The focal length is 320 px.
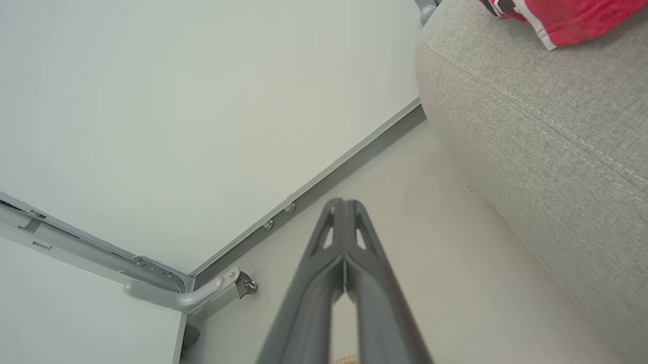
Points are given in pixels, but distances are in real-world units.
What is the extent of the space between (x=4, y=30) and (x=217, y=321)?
0.821m

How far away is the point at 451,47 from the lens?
1.106ft

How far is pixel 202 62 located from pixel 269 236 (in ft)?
1.793

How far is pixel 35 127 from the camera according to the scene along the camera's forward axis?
2.237 feet

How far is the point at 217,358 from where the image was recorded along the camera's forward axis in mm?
833

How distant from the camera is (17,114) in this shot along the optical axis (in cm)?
65.6

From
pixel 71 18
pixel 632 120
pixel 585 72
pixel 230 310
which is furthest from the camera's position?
pixel 230 310

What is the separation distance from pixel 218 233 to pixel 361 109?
547 mm

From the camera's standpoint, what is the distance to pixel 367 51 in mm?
694

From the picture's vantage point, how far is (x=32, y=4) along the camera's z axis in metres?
0.553

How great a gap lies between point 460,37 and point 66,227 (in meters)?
1.012

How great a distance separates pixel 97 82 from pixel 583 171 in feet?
2.612

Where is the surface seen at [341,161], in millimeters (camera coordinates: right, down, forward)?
(49, -57, 853)

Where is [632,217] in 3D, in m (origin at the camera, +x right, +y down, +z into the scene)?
(0.169, 0.019, 0.161)

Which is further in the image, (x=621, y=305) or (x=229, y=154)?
(x=229, y=154)

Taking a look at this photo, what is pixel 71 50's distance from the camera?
60.9cm

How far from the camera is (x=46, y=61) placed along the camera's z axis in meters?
0.609

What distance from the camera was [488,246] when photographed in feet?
1.739

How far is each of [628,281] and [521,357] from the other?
317 millimetres

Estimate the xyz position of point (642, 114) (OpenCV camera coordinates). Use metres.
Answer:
(0.173, -0.037, 0.162)

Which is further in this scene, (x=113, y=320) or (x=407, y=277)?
(x=113, y=320)

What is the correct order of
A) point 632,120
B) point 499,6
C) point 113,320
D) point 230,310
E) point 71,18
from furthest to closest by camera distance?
1. point 230,310
2. point 113,320
3. point 71,18
4. point 499,6
5. point 632,120
